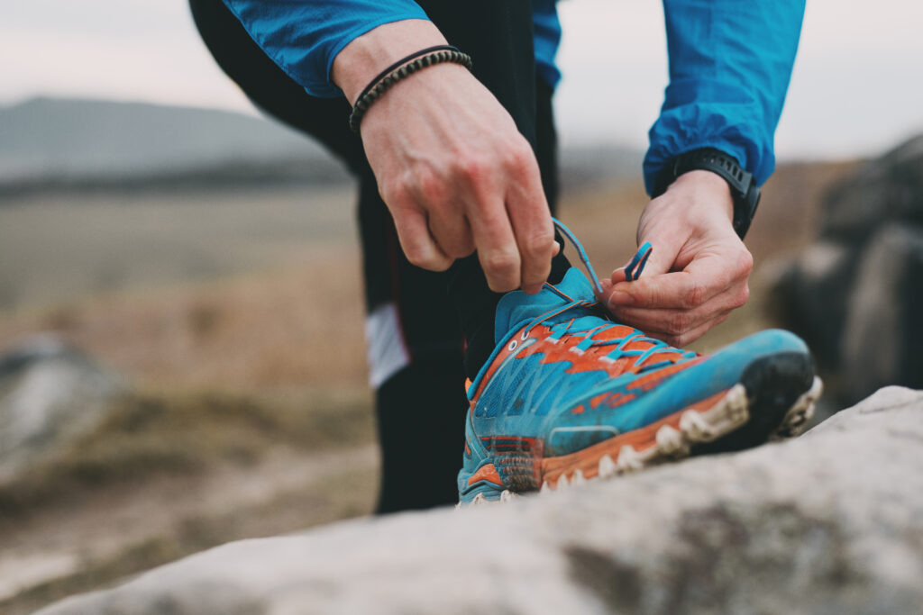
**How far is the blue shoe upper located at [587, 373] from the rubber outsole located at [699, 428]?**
4 inches.

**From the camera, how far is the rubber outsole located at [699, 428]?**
22 inches.

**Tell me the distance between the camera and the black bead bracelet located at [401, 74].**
24 inches.

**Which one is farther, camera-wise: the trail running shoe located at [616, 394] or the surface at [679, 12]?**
The surface at [679, 12].

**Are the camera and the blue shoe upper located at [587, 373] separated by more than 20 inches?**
Yes.

